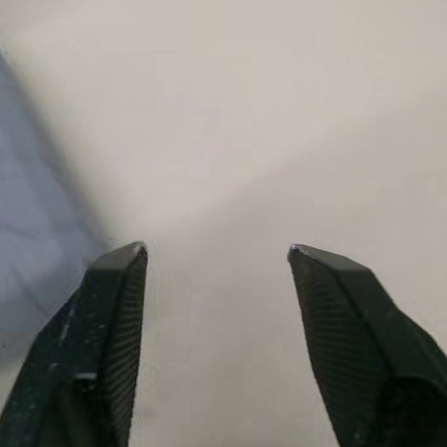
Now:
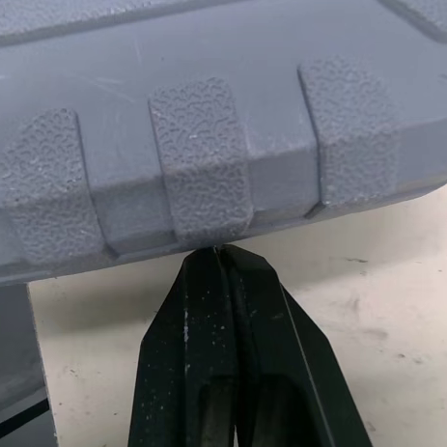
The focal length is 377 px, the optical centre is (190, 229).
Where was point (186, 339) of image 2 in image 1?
on the gripper
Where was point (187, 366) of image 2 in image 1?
on the gripper
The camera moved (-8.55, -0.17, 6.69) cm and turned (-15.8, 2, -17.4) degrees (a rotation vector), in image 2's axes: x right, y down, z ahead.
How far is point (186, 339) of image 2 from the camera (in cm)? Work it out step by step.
Same point in image 1: it moves with the camera, so can't triangulate
Depth ≈ 6.0 cm
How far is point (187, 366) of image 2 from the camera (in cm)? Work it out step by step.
Same point in image 1: it moves with the camera, so can't triangulate
Depth ≈ 5.7 cm
